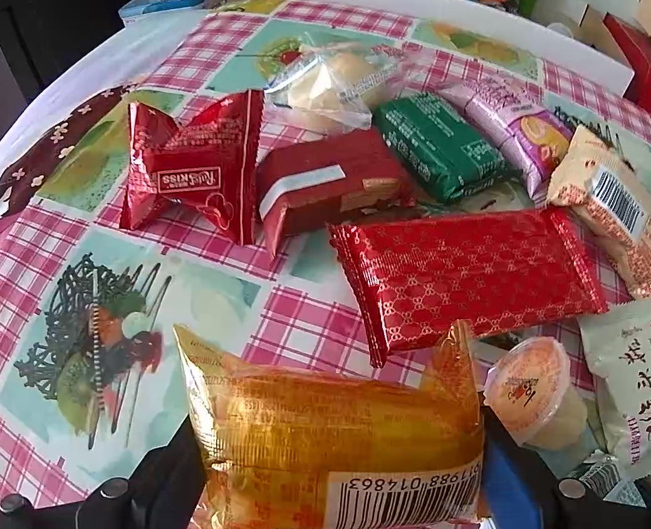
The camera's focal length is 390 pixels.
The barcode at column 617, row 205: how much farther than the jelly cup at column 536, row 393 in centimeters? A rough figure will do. About 4 centimeters.
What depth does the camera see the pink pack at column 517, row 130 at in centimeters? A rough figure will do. About 20 centimeters.
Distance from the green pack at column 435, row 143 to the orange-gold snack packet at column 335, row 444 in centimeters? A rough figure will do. About 17 centimeters.
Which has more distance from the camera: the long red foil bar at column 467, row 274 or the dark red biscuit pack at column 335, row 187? The dark red biscuit pack.
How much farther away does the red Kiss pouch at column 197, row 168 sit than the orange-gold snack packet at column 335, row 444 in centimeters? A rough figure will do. About 8 centimeters.
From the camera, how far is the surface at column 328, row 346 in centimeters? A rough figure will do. About 16 centimeters.
